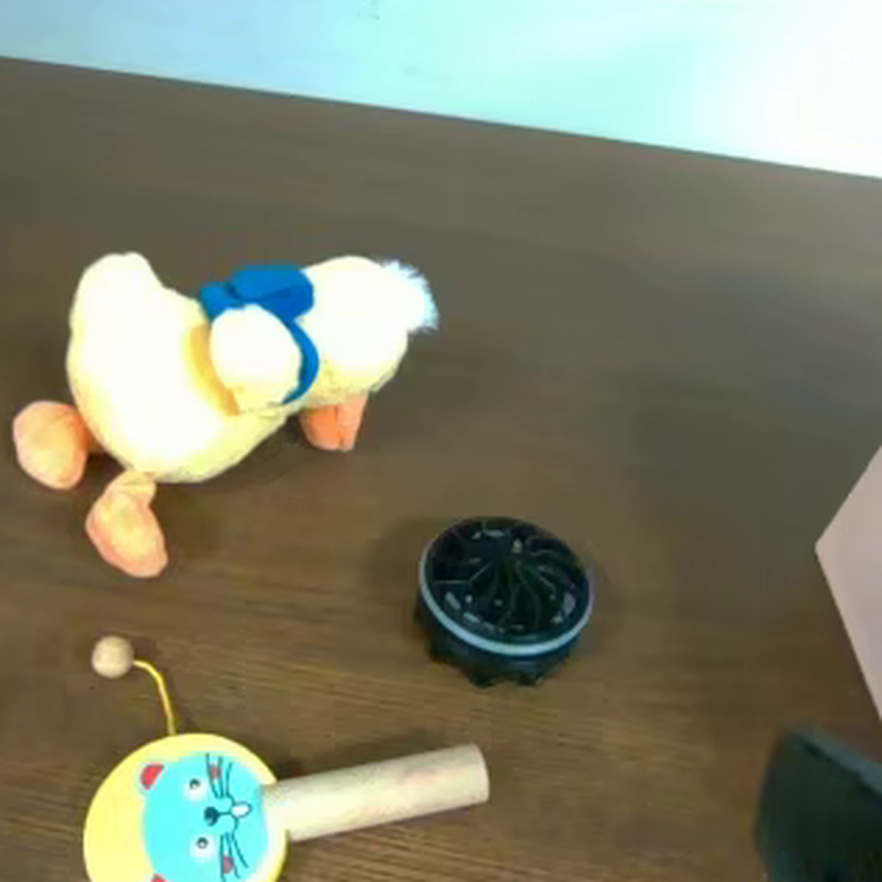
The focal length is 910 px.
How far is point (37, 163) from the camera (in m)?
0.493
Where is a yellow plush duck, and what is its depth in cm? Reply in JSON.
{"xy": [202, 367], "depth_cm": 28.0}
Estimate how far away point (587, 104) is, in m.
0.566
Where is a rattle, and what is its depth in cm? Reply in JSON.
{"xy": [196, 819], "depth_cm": 22.1}
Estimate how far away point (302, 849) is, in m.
0.230
